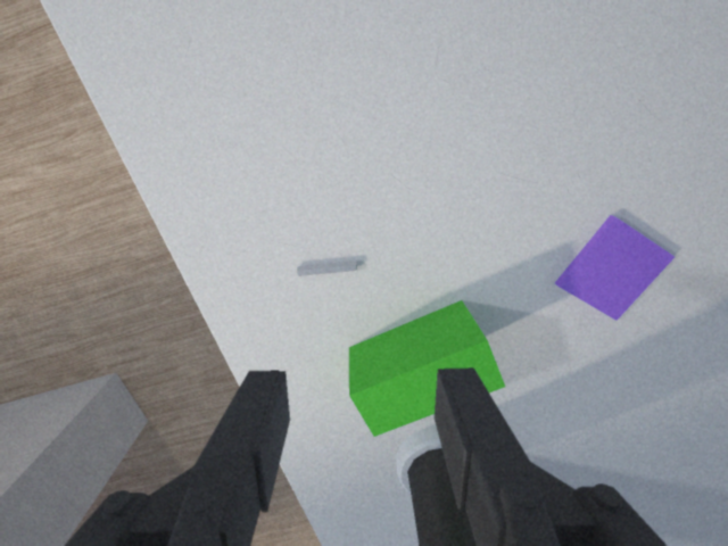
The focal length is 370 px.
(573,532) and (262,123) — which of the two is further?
(262,123)

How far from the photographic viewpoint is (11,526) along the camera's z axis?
0.848 m

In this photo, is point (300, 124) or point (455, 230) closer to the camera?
point (300, 124)

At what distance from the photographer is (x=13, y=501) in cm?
86.3

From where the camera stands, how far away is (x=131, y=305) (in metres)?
1.174

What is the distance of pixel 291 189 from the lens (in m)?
0.299

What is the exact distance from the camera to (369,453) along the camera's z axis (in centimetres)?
40.9

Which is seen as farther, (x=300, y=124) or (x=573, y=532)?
(x=300, y=124)

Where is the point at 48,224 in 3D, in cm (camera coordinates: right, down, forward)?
(-90.8, -13.9, 106.9)

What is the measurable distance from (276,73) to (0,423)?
152.7cm

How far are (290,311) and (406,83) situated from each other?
0.211 metres

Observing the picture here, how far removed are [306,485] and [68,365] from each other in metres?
1.241

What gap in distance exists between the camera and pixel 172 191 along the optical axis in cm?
29.6

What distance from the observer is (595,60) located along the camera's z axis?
0.895 ft

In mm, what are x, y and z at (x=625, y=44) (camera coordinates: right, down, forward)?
(190, -166, 270)

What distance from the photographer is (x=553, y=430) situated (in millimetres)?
407

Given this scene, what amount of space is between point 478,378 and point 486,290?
0.248m
